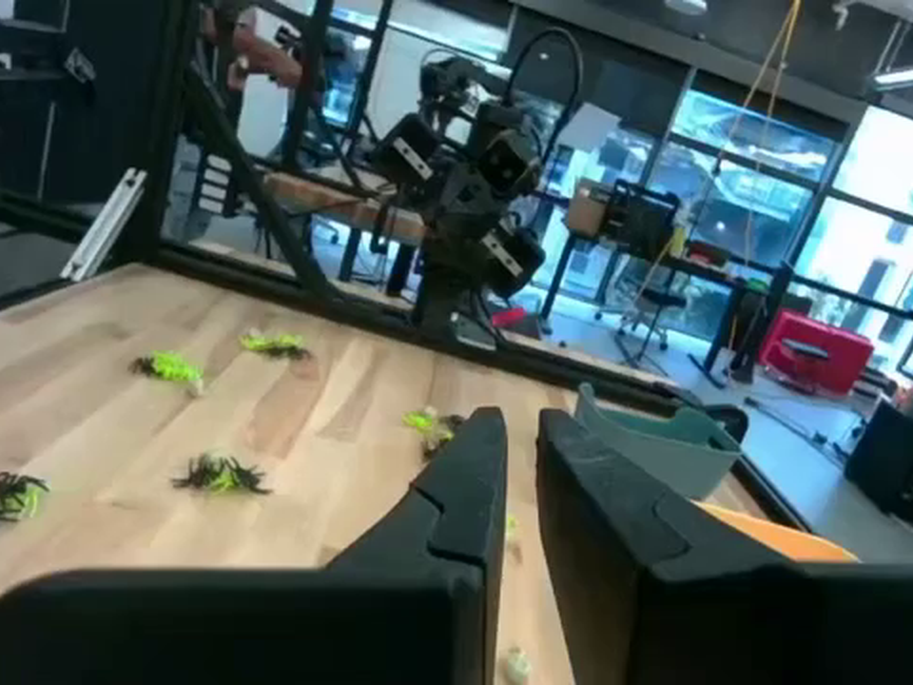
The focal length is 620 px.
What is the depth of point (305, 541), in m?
0.350
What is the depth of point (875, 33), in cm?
367.5
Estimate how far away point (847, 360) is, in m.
4.220
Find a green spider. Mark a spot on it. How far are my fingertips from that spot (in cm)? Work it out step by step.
Where the fingertips would meet: pixel (533, 441), depth ≈ 10.9 cm
Green spider: pixel (166, 368), depth ≈ 47.0 cm
Forward = object depth - fingertip depth = 47.0 - 10.9 = 36.1 cm
Right of the fingertips ≈ -24.6 cm
Down from the fingertips ≈ 0.6 cm
Straight-line distance = √(forward² + right² + down²) = √(36.1² + (-24.6)² + 0.6²) = 43.7 cm
